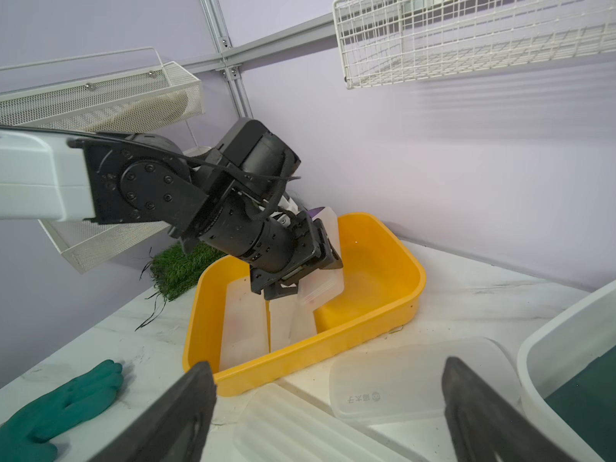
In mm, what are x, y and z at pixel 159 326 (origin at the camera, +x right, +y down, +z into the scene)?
(-285, 171, 524)

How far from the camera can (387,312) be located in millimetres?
351

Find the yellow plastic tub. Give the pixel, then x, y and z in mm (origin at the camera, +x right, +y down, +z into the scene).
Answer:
(399, 255), at (155, 39, 430)

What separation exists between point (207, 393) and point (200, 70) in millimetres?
735

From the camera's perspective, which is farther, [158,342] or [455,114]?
[158,342]

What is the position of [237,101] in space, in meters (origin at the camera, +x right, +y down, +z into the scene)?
(-0.196, -0.340, 0.737)

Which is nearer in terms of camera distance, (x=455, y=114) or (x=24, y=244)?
(x=455, y=114)

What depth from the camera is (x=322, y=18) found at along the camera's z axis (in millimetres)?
442

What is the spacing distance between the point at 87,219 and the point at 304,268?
0.210 meters

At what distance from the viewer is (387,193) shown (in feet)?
1.825

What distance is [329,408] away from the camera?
0.325m

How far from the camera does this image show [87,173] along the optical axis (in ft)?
0.665

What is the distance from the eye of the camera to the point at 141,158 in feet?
0.690

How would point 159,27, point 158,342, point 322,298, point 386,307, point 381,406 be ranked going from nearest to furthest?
1. point 381,406
2. point 386,307
3. point 322,298
4. point 158,342
5. point 159,27

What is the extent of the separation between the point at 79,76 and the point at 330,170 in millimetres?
518

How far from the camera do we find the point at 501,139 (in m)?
0.368

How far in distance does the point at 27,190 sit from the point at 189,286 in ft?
1.412

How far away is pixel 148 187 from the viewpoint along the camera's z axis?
0.712ft
